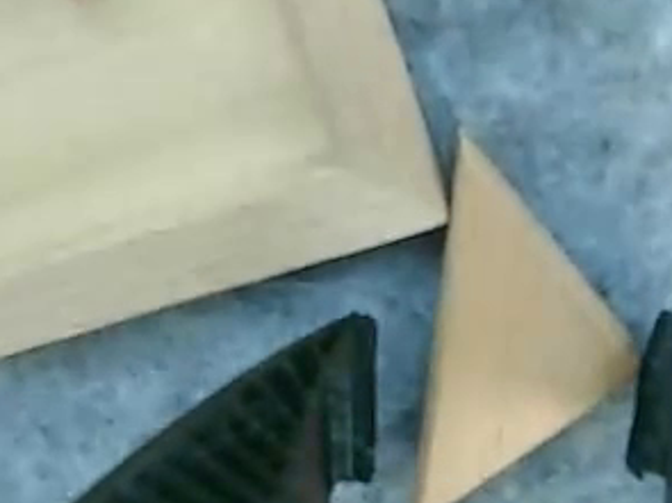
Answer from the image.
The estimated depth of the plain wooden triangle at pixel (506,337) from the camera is 122 mm.
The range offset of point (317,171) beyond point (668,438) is 21 mm.
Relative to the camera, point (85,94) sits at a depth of 125 mm.
